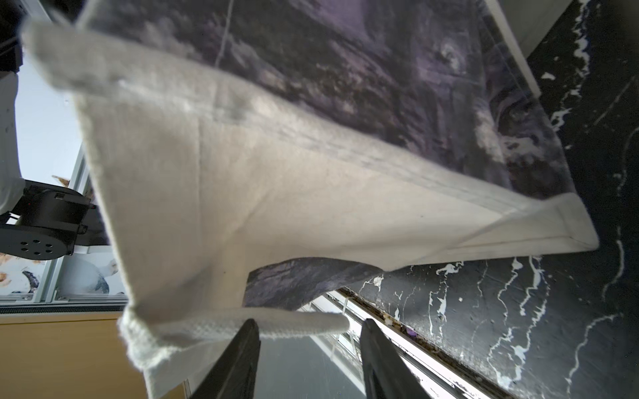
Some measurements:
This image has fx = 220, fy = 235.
Is the separation between the surface at (79,355) and the camera under 1.2m?
=> yes
Is the surface at (437,294) farther from the camera than the surface at (381,325), or is it the other way around? Reply in plain English.
=> Of the pair the surface at (437,294) and the surface at (381,325), the one farther out is the surface at (381,325).
The surface at (312,367) vs the surface at (535,364), which is nearer the lens? Reply in plain English.
=> In the comparison between the surface at (312,367) and the surface at (535,364), the closer to the camera is the surface at (535,364).
